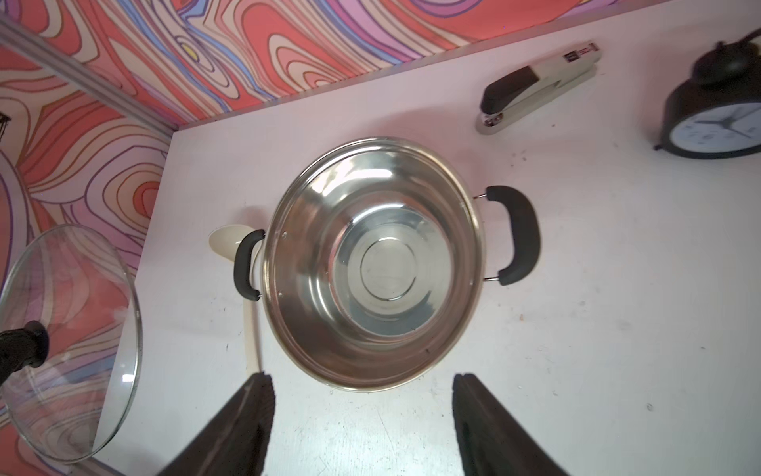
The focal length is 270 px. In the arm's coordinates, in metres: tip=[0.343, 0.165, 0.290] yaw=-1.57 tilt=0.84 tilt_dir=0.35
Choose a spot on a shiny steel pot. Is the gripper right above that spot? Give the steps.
Shiny steel pot: at (373, 258)
Where the gripper would land: (434, 354)
Offset right in the image ≈ -0.100 m
Offset up in the image ≈ 0.118 m
Image right, in the arm's axes = (cos(yaw), sin(yaw)) = (cos(-1.57), sin(-1.57)) = (0.001, -1.000)
Image up, in the arm's axes = (-sin(yaw), cos(yaw)) = (1.000, 0.001)
Move = offset right · image right + offset up · image up = -0.100 · (0.001, -1.000) + 0.118 · (1.000, 0.001) = (0.118, 0.100) m
New position = tip + move = (0.343, 0.165) + (0.118, 0.100) = (0.461, 0.265) m
Length of the move = √(0.118² + 0.100²) = 0.155 m
Lined up (within 0.02 m)? 0.155 ≥ 0.02, so no
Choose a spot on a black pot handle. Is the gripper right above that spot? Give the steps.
Black pot handle: at (241, 266)
Where the gripper would land: (434, 354)
Offset right in the image ≈ -0.241 m
Offset up in the image ≈ 0.093 m
Image right, in the arm's axes = (cos(yaw), sin(yaw)) = (cos(-1.57), sin(-1.57)) = (0.001, -1.000)
Image up, in the arm's axes = (-sin(yaw), cos(yaw)) = (1.000, 0.001)
Move = offset right · image right + offset up · image up = -0.241 · (0.001, -1.000) + 0.093 · (1.000, 0.001) = (0.093, 0.241) m
New position = tip + move = (0.343, 0.165) + (0.093, 0.241) = (0.436, 0.406) m
Length of the move = √(0.093² + 0.241²) = 0.258 m
Lined up (within 0.02 m)? 0.258 ≥ 0.02, so no
